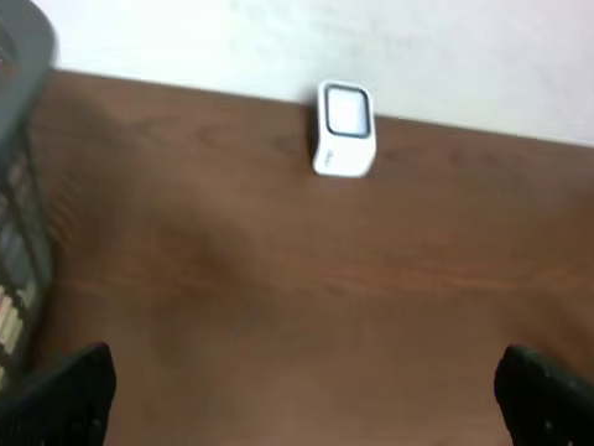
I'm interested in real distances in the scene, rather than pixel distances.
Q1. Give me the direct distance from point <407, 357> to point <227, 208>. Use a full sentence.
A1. The straight-line distance between point <407, 357> and point <227, 208> is 29.5 cm.

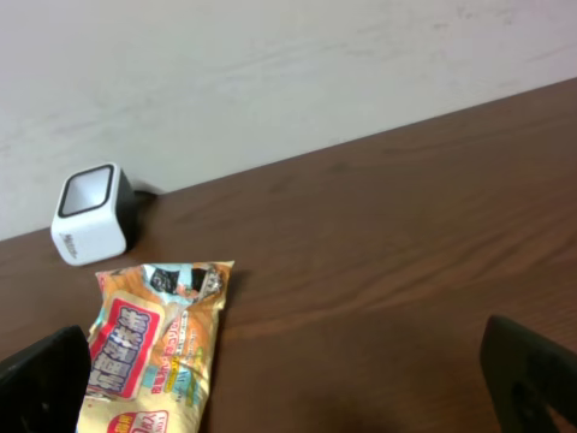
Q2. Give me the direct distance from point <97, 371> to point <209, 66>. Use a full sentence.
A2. The straight-line distance between point <97, 371> and point <209, 66> is 40.8 cm.

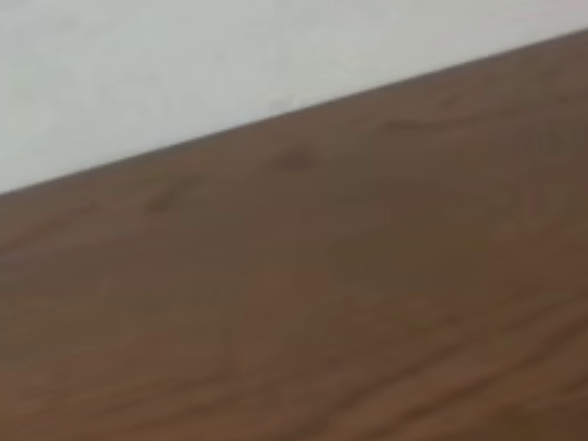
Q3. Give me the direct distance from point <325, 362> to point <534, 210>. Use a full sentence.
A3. The straight-line distance between point <325, 362> and point <534, 210> is 14.6 cm.

